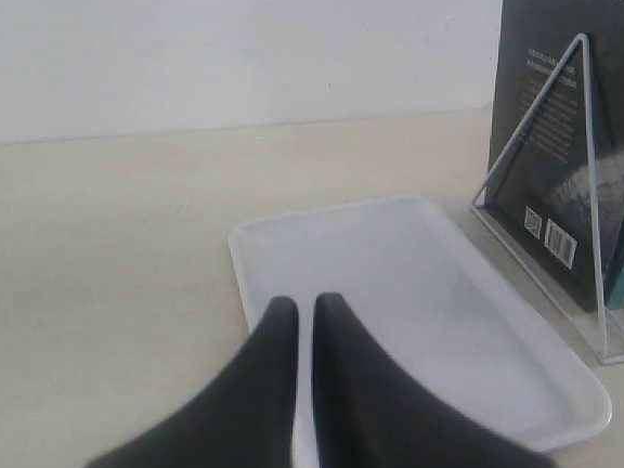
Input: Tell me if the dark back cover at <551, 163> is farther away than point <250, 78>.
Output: No.
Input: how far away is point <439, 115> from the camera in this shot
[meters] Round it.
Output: 0.70 meters.
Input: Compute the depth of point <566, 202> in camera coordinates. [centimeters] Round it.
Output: 37 centimeters.
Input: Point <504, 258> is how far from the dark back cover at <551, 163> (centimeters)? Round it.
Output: 10 centimeters.
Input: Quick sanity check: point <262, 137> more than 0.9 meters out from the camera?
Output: No.
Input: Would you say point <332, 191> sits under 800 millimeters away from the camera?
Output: Yes.
